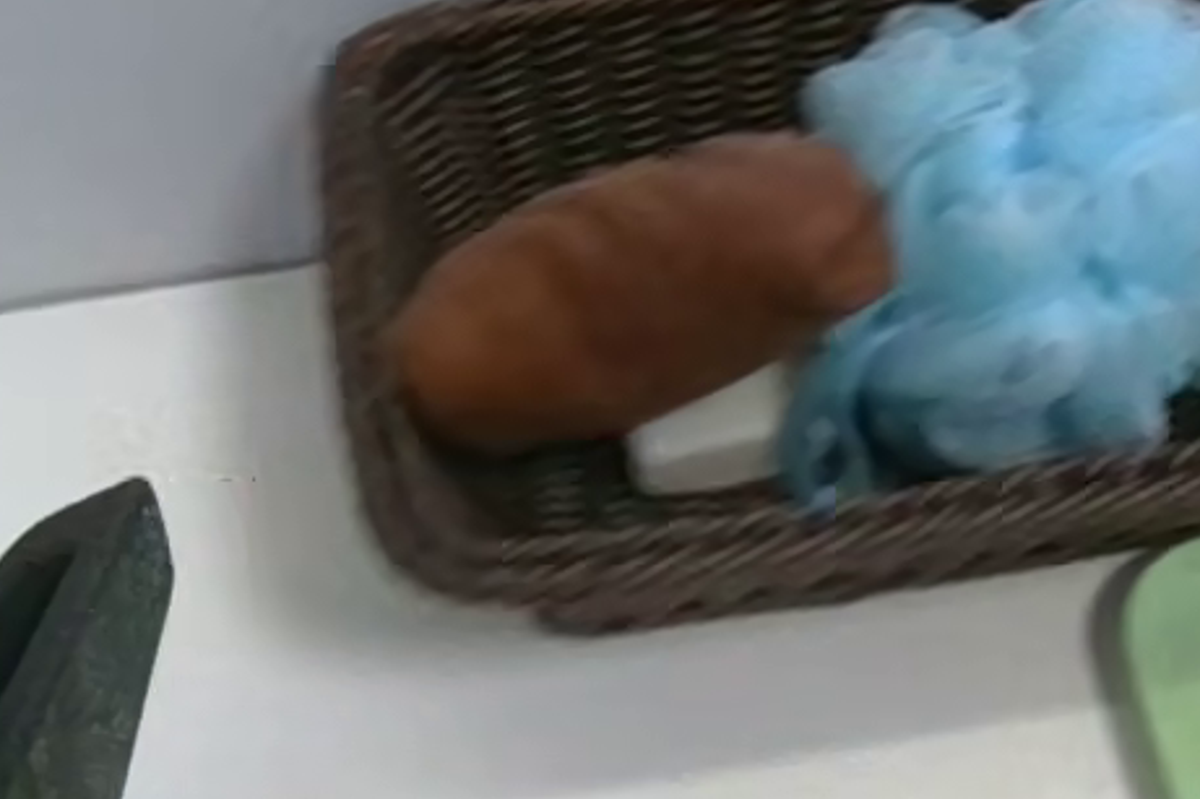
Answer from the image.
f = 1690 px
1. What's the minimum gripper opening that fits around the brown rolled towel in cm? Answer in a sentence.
The width of the brown rolled towel is 6.5 centimeters.
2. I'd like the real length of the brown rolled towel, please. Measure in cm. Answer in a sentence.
The real-world length of the brown rolled towel comes to approximately 13.3 centimeters.
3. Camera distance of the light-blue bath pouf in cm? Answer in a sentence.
From the lens, the light-blue bath pouf is about 44.2 centimeters away.
